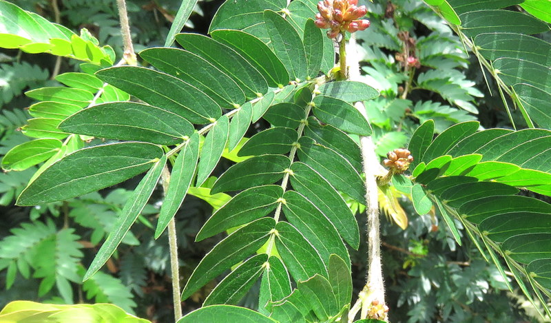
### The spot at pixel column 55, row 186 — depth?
about 16.6 cm

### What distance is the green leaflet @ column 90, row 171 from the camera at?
about 17.0 cm

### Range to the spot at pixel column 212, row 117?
about 19.3 cm

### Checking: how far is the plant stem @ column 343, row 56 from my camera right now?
about 20.0 cm

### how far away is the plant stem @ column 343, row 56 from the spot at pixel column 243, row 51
about 2.9 cm

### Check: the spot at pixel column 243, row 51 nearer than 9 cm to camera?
no

